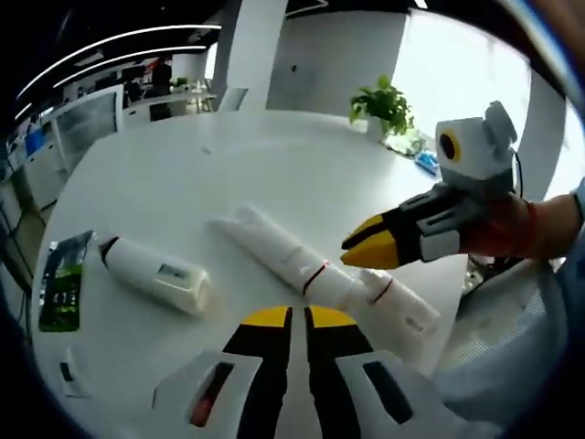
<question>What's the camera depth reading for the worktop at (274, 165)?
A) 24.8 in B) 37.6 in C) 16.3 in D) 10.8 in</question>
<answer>C</answer>
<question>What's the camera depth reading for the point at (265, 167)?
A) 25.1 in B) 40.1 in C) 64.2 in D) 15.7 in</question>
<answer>D</answer>
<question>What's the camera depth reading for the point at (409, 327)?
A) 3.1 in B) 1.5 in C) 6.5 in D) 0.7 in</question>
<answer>C</answer>
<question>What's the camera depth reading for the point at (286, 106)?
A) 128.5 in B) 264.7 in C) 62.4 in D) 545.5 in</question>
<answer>A</answer>
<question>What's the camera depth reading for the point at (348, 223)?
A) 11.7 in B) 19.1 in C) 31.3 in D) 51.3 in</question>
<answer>A</answer>
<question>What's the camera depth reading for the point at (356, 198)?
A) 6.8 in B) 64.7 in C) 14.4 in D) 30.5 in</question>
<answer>C</answer>
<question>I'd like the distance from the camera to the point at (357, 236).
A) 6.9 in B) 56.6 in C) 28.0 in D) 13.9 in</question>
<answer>A</answer>
